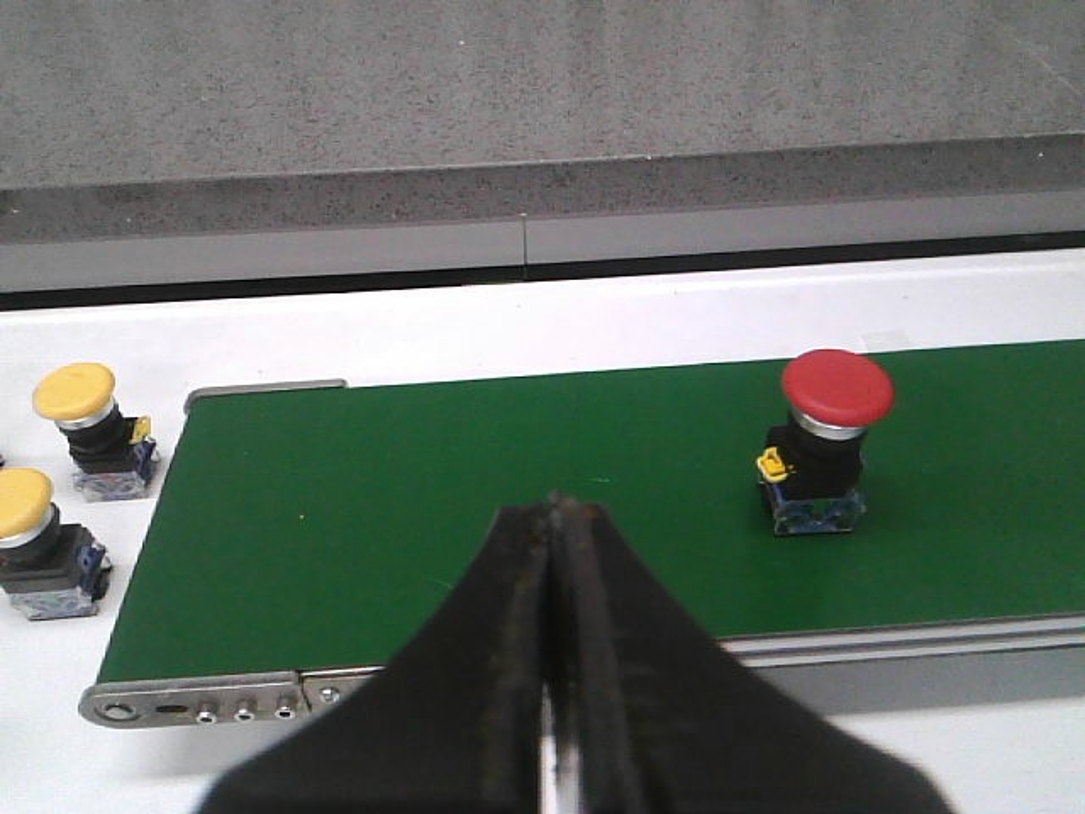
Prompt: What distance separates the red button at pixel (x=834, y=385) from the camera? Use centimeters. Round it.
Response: 32

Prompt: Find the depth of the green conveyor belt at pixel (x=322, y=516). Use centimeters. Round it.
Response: 36

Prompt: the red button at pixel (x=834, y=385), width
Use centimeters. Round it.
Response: 4

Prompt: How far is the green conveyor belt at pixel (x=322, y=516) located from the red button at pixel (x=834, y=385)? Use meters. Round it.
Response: 0.22

